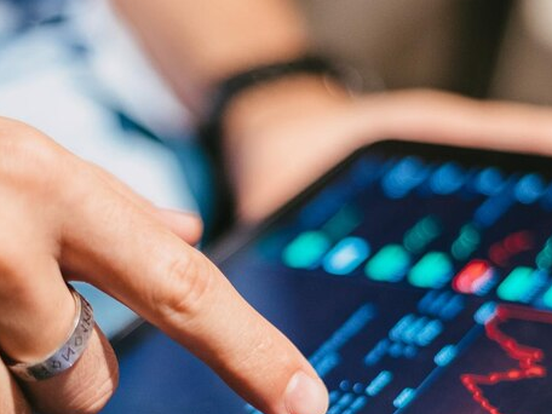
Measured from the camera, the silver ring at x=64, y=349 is 359 millimetres away.
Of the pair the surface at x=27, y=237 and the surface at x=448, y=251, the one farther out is the surface at x=448, y=251.
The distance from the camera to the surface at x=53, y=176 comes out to 346 millimetres.
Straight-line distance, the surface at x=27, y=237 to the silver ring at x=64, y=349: 29 millimetres.
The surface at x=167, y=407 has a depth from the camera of 392 millimetres.
